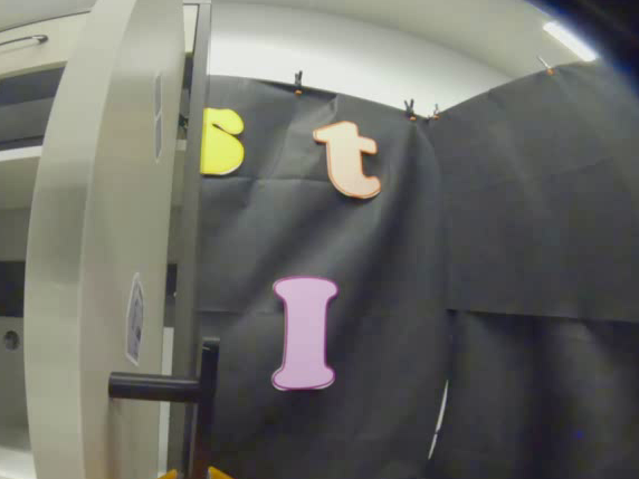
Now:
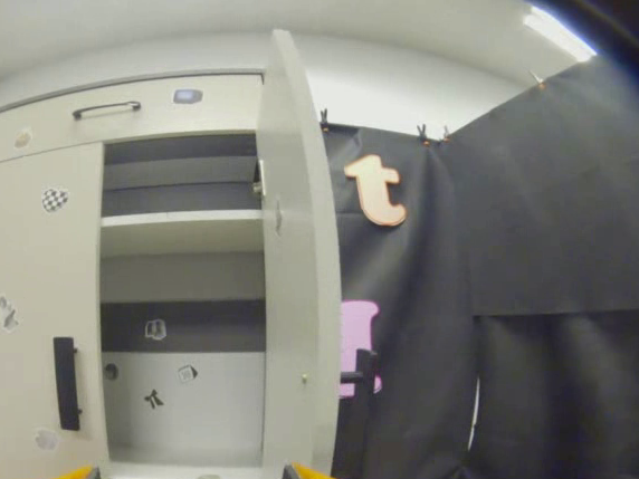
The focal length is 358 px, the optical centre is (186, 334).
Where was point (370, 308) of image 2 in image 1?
[327, 288]
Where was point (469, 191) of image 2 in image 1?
[456, 172]
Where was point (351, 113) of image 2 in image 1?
[331, 80]
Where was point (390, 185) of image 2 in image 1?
[365, 156]
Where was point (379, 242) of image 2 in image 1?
[345, 216]
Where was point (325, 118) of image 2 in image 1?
[300, 80]
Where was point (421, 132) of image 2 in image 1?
[408, 107]
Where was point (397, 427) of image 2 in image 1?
[347, 427]
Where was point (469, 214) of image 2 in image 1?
[454, 197]
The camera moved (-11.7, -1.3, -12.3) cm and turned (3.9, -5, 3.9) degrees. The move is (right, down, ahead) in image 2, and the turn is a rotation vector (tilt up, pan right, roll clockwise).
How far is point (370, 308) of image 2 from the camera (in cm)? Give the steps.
In image 1: (327, 288)
Lens distortion: too large to triangulate
Depth ~ 91.7 cm
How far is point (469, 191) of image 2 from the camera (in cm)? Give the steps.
In image 1: (456, 172)
Lens distortion: too large to triangulate
Depth ~ 80.4 cm
